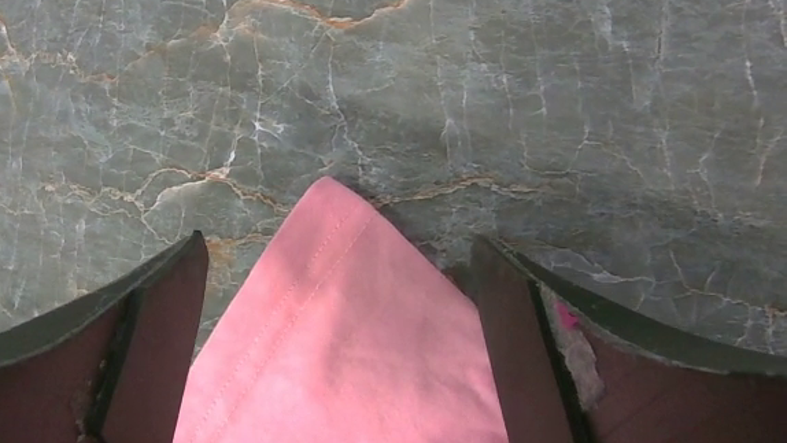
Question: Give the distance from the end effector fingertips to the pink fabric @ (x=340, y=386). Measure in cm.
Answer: 4.7 centimetres

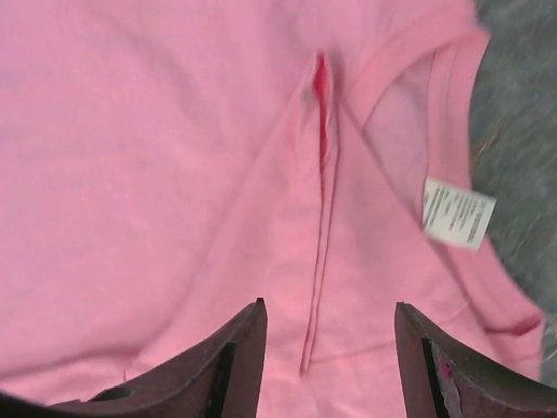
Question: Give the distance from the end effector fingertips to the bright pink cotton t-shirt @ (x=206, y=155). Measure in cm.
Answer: 15.0 centimetres

